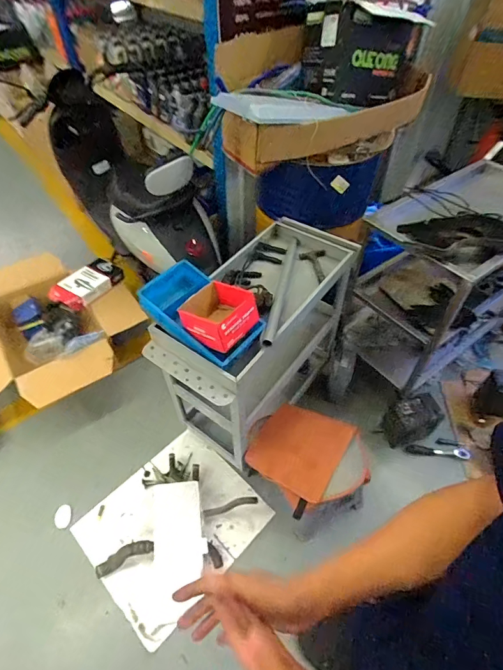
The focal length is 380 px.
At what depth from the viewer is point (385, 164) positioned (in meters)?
1.618

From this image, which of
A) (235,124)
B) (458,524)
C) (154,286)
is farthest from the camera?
(235,124)

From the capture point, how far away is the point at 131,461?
1.793m

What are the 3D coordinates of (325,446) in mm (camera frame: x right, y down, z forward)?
(271, 409, 1389)

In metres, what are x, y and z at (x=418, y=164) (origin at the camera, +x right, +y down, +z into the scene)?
(0.798, -0.813, 1.808)

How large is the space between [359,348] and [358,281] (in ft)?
1.031

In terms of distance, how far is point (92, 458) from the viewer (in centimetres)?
173.2

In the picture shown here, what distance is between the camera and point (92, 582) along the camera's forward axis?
1332mm

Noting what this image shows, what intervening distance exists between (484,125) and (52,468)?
253.9cm

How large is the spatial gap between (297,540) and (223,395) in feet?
2.527

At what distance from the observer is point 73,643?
49.52 inches

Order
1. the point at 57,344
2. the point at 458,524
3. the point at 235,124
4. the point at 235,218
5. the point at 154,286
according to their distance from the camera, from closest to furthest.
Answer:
1. the point at 458,524
2. the point at 154,286
3. the point at 235,124
4. the point at 57,344
5. the point at 235,218

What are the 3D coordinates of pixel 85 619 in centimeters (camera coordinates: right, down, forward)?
(-56.0, 96.4, 128.0)

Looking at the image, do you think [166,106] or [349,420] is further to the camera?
[166,106]

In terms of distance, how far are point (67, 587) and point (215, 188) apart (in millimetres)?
1806

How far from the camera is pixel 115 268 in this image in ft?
6.588

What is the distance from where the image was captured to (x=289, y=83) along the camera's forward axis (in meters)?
1.338

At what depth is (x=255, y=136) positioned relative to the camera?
4.517ft

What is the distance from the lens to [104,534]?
1447 millimetres

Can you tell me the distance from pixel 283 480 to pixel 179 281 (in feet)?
2.548

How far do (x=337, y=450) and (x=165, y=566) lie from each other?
745 mm

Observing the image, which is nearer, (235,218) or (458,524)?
(458,524)

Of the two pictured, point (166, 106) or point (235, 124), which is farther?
point (166, 106)
